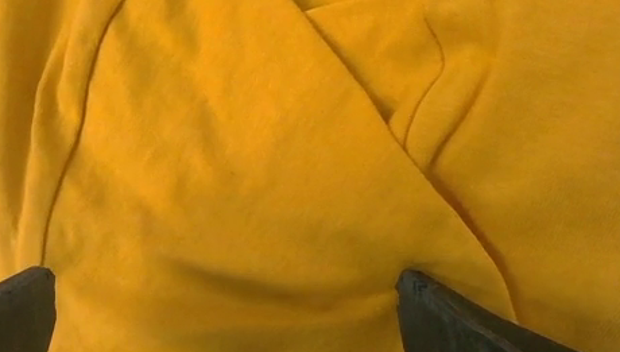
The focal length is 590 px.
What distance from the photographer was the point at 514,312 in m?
0.142

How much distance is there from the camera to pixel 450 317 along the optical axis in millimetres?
113

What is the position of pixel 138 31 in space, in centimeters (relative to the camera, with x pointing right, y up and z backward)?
(-4.9, 4.1, -16.3)

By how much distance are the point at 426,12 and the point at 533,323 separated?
78mm

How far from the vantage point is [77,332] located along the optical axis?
0.543 ft

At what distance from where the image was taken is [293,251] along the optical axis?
0.478 feet

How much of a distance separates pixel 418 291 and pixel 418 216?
0.060 ft

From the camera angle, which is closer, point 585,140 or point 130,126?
point 585,140

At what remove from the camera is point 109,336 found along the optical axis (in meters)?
0.163

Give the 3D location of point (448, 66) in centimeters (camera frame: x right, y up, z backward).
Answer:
(3.3, 2.6, -14.6)

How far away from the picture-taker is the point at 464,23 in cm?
14.4

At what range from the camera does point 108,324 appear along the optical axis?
0.162 m

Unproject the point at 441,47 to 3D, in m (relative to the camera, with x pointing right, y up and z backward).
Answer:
(0.031, 0.031, -0.148)

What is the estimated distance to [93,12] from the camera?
163mm

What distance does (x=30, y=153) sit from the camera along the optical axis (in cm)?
16.8

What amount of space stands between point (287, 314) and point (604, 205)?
0.256 ft

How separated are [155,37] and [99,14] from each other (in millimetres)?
18

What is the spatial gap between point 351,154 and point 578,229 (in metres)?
0.054

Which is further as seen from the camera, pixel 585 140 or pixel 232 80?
pixel 232 80

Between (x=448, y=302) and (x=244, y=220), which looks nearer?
(x=448, y=302)
